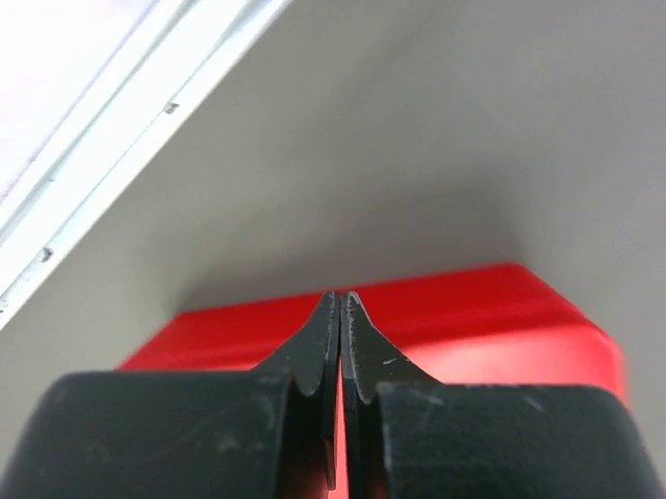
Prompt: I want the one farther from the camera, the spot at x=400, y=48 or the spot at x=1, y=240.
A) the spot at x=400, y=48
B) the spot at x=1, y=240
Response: B

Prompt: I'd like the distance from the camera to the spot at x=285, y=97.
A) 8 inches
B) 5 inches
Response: A

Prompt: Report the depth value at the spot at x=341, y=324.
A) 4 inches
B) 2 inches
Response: A

